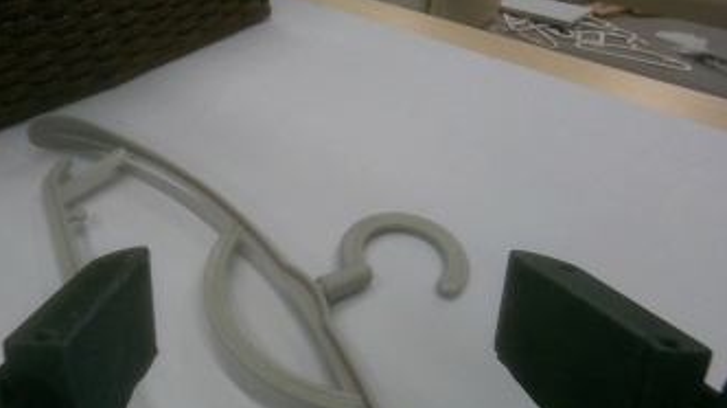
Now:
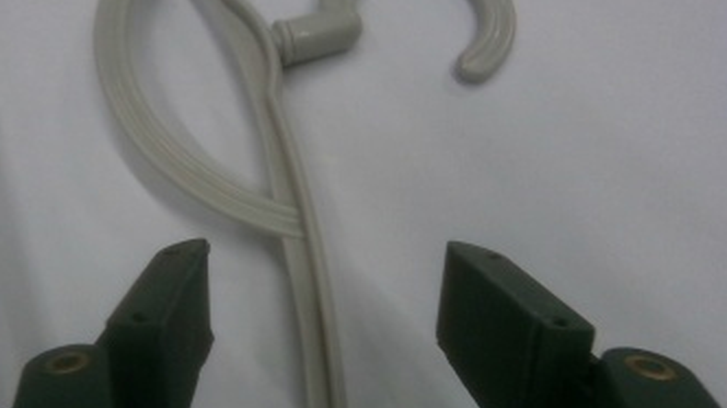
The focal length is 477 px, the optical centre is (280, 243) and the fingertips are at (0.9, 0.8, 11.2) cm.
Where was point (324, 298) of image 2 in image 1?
out of view
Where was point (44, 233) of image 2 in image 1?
out of view
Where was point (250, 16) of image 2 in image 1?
[301, 275]
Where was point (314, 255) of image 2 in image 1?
out of view
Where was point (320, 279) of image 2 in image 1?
out of view
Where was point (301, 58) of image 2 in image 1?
[337, 296]
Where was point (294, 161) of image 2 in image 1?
[351, 363]
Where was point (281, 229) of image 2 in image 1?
out of view
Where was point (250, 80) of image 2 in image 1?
[310, 314]
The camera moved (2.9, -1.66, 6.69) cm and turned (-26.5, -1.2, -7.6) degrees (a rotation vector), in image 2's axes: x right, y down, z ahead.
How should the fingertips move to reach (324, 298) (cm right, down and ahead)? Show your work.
Match in image 1: out of view, so can't triangulate
Depth by eye ≈ 12.0 cm
Right of the camera = (x - centre x) · depth / focal length = (324 - 280) · 12.0 / 477 = 1.1 cm
Down from the camera = (y - centre y) · depth / focal length = (298 - 243) · 12.0 / 477 = 1.4 cm
Offset = (right, down, depth) - fingertips = (1.1, 1.4, 12.0) - (0.9, 0.8, 11.2) = (0.2, 0.6, 0.8) cm
Is that point where the fingertips would close? maybe
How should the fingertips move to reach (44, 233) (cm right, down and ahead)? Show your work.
Match in image 1: out of view, so can't triangulate
Depth by eye ≈ 13.4 cm
Right of the camera = (x - centre x) · depth / focal length = (44 - 280) · 13.4 / 477 = -6.6 cm
Down from the camera = (y - centre y) · depth / focal length = (233 - 243) · 13.4 / 477 = -0.3 cm
Offset = (right, down, depth) - fingertips = (-6.6, -0.3, 13.4) - (0.9, 0.8, 11.2) = (-7.5, -1.1, 2.2) cm
Is that point where the fingertips would close? no
